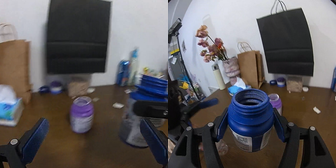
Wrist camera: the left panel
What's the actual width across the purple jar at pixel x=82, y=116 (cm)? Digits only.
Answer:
6.7
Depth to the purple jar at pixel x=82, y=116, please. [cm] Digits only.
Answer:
28.2
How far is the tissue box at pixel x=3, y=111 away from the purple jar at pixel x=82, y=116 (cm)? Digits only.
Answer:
25.2
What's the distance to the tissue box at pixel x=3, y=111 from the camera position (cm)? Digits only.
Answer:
24.8
